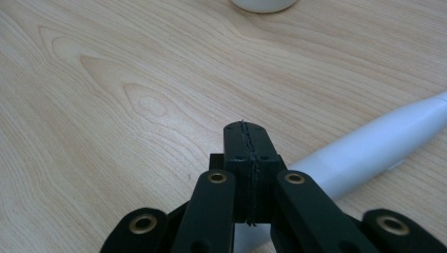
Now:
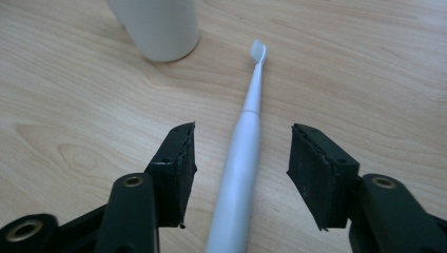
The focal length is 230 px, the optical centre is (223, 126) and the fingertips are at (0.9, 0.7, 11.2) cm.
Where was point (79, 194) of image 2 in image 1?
[142, 142]
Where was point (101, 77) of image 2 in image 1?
[180, 20]
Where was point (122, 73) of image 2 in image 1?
[206, 18]
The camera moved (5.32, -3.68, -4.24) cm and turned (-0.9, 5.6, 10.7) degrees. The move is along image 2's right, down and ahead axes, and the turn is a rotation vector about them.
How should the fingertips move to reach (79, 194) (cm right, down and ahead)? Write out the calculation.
In image 1: (142, 142)
Lens distortion: small
Corrected for the turn = (142, 142) rotated by (0.9, -5.6, -10.7) degrees = (120, 156)
Disparity in x = 120 - 79 = 41 px
Pixels from centre = 120 - 223 = -103 px
Depth = (focal length × move right - pixels from centre × move ahead) / disparity = (230 × 5.32 - (-103) × (-4.24)) / 41 = (1223.6 - 436.72) / 41 = 786.88 / 41 = 19.2 cm
Right of the camera = (x - centre x) × depth / focal length = (79 - 223) × 19.2 / 230 = -12.0 cm
Down from the camera = (y - centre y) × depth / focal length = (194 - 126) × 19.2 / 230 = 5.7 cm
From the fingertips = (right, down, depth) - fingertips = (-12.0, 5.7, 19.2) - (0.9, 0.7, 11.2) = (-12.9, 5.0, 8.0) cm
Between the fingers? no
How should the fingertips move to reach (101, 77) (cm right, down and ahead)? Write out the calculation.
In image 1: (180, 20)
Lens distortion: small
Corrected for the turn = (180, 20) rotated by (0.9, -5.6, -10.7) degrees = (136, 25)
Disparity in y = 25 - 77 = -52 px
Pixels from centre = 25 - 126 = -101 px
Depth = (focal length × move down - pixels from centre × move ahead) / disparity = (230 × (-3.68) - (-101) × (-4.24)) / (-52) = (-846.4 - 428.24) / (-52) = -1274.64 / (-52) = 24.5 cm
Right of the camera = (x - centre x) × depth / focal length = (101 - 223) × 24.5 / 230 = -13.0 cm
Down from the camera = (y - centre y) × depth / focal length = (77 - 126) × 24.5 / 230 = -5.2 cm
From the fingertips = (right, down, depth) - fingertips = (-13.0, -5.2, 24.5) - (0.9, 0.7, 11.2) = (-13.9, -5.9, 13.3) cm
Between the fingers? no
